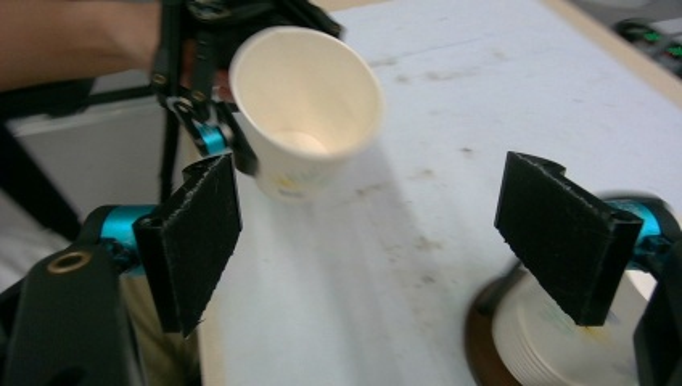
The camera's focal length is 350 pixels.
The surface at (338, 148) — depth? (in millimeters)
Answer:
Looks like 207 millimeters.
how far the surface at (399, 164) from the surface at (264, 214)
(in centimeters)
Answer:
That's roughly 13.6 centimeters.
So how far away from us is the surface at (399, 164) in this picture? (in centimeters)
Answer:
Maybe 34.0 centimeters.
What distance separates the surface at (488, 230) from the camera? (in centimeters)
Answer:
I'd estimate 29.6 centimeters.
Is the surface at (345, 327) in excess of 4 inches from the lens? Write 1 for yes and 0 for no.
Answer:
1
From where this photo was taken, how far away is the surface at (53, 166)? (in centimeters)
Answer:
The surface at (53, 166) sits about 124.5 centimeters away.
